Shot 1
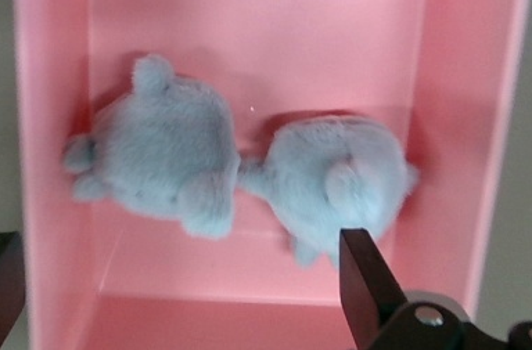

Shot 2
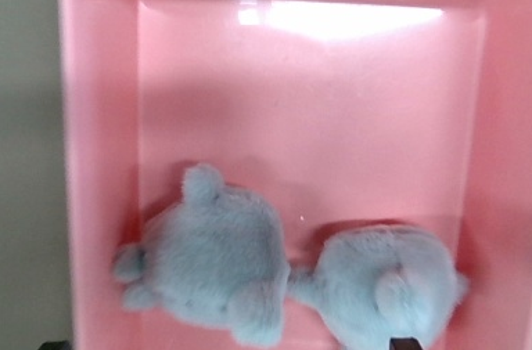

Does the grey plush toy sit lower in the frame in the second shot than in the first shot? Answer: yes
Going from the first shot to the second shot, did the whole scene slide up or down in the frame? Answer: down
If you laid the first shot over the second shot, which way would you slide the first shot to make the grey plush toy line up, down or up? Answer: down
